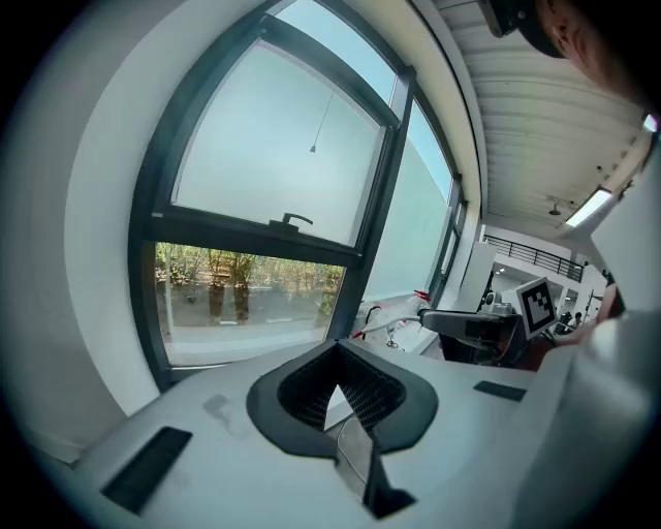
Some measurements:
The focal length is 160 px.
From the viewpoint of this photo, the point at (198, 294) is 2 ft away.
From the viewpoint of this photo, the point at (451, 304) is 8 ft away.
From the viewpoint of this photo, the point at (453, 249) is 8 ft away.
